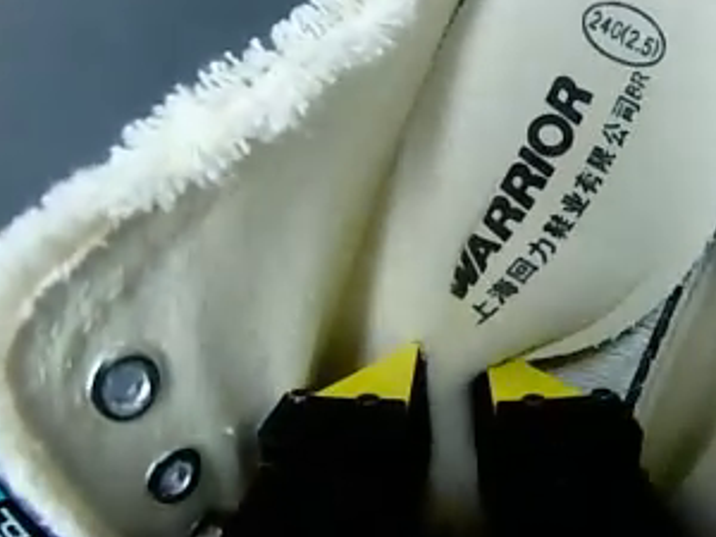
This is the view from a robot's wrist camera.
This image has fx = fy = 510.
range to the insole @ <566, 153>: 3.2 inches
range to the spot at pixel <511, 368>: 3.5 inches
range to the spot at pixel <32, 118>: 8.4 inches
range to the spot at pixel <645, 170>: 3.0 inches
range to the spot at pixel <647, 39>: 2.8 inches
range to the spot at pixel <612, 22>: 2.9 inches
